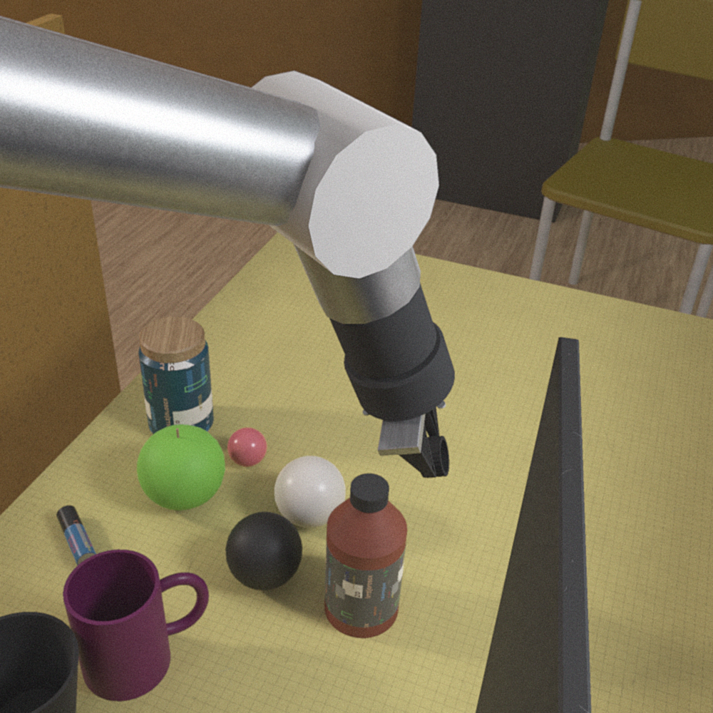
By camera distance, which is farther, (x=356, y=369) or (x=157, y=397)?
(x=157, y=397)

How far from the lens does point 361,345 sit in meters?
0.432

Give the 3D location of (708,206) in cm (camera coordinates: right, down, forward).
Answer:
(83.2, -35.5, 202.4)

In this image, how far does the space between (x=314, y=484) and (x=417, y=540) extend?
4.57 inches

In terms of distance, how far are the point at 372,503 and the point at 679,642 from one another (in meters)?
0.304

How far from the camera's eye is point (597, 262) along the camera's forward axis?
272.1 cm

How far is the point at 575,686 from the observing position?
21.3cm

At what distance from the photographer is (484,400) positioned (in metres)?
0.977

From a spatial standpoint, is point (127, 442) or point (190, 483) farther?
point (127, 442)

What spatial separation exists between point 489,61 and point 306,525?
7.385 feet

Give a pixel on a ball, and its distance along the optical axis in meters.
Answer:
(309,491), 0.770 meters

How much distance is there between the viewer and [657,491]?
0.870m

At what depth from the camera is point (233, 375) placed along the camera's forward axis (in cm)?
99.5

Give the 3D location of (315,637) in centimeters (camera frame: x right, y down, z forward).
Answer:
(-3.4, 23.5, 71.4)

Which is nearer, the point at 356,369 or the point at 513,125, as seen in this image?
the point at 356,369

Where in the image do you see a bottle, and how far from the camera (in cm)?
(364, 560), 65.7 cm

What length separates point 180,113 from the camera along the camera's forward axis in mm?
302

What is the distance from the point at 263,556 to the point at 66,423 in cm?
91.6

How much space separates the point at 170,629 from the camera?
2.244ft
